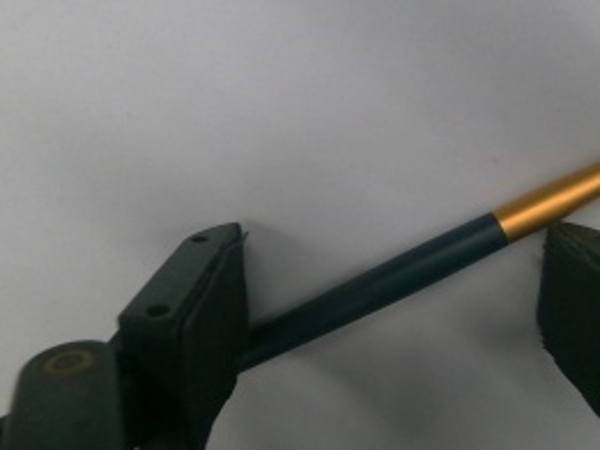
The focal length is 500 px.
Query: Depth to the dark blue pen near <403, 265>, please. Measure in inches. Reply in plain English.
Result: From the lens, the dark blue pen near <403, 265> is about 3.9 inches away.
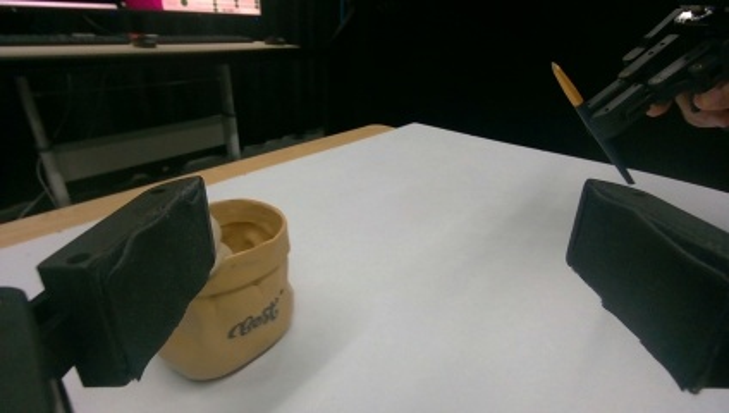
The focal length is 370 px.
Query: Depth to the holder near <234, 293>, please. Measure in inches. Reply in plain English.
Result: From the lens, the holder near <234, 293> is about 7.7 inches away.
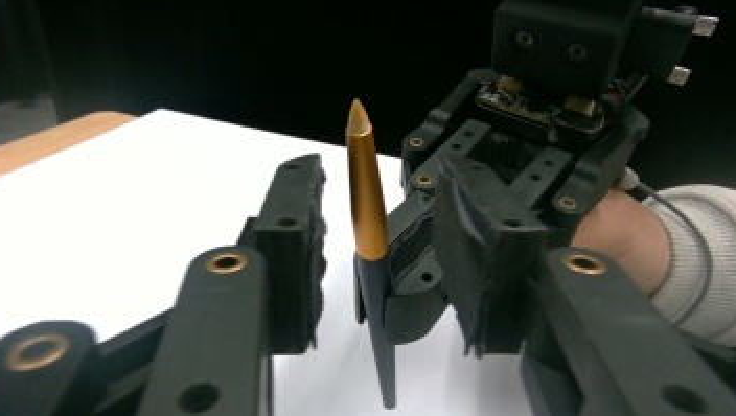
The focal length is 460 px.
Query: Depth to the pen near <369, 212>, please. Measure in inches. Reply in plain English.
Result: From the lens, the pen near <369, 212> is about 4.1 inches away.
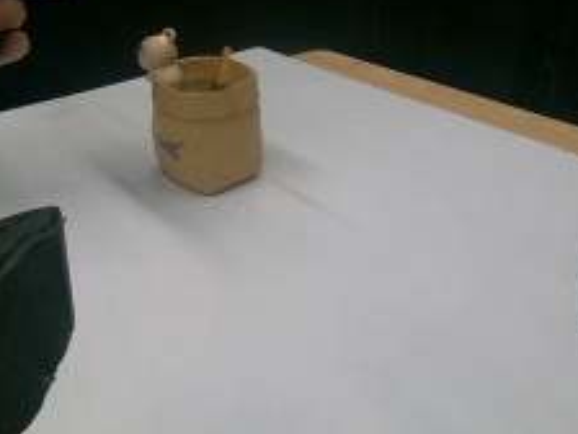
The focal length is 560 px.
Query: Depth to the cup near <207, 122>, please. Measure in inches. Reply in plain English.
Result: From the lens, the cup near <207, 122> is about 14.5 inches away.
